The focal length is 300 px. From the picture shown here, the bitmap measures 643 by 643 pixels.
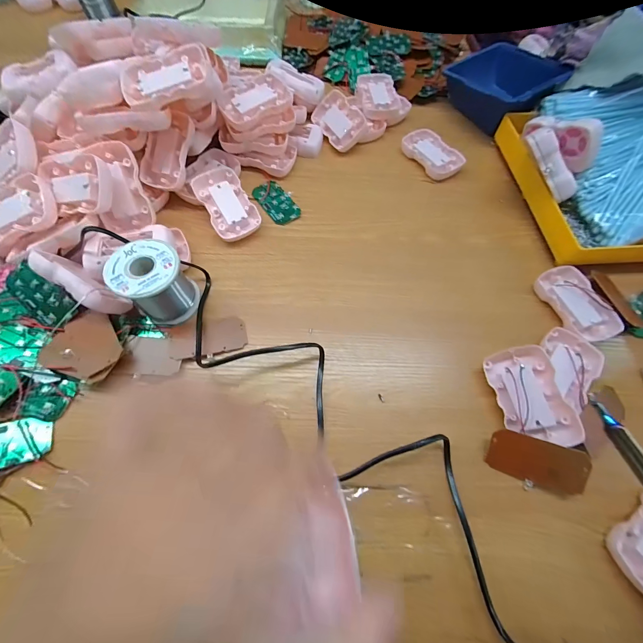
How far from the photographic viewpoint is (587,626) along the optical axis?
0.22 metres

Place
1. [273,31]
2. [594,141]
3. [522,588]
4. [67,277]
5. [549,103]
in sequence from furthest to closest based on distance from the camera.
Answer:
[273,31] → [549,103] → [594,141] → [67,277] → [522,588]

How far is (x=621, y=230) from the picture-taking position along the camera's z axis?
335 millimetres

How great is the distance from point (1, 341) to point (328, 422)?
308mm

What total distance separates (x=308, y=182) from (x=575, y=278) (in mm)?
346

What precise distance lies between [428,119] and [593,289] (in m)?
0.34

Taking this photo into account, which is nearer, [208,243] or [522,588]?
[522,588]

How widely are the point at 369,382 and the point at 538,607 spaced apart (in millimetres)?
209

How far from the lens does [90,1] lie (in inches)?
21.06

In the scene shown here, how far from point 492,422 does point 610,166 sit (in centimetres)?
34.2

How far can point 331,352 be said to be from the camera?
1.008 ft

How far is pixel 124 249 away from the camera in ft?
0.90

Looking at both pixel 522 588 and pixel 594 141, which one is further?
pixel 594 141

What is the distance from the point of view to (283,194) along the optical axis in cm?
38.9

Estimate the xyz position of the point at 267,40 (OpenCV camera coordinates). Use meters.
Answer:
(-0.091, -0.473, 0.500)

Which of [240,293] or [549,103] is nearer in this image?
[240,293]

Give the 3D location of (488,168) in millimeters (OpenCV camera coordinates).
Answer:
(239, -218, 425)

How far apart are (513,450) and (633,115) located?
429 mm

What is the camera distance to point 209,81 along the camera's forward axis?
32.0 cm

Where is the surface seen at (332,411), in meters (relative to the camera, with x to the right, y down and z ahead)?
(0.010, 0.084, 0.279)

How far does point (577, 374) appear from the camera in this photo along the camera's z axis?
0.29 metres

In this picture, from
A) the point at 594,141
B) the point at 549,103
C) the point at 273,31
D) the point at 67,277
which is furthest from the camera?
the point at 273,31

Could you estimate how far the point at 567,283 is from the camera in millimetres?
334
